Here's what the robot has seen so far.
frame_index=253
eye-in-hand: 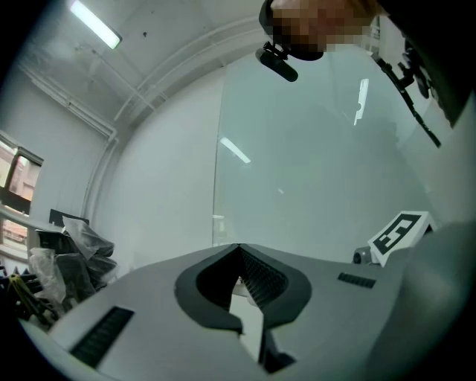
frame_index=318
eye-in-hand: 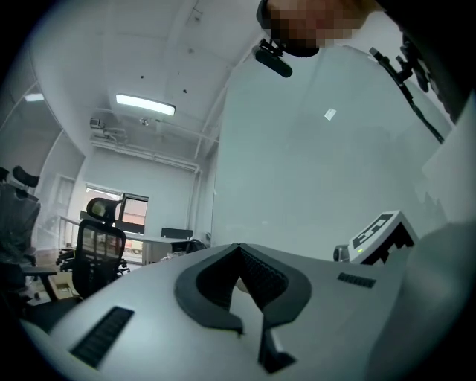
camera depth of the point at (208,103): 7.1 ft
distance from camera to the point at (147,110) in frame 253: 6.1 ft
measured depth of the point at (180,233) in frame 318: 8.6 ft
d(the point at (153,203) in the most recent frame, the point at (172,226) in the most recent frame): 2.7 ft
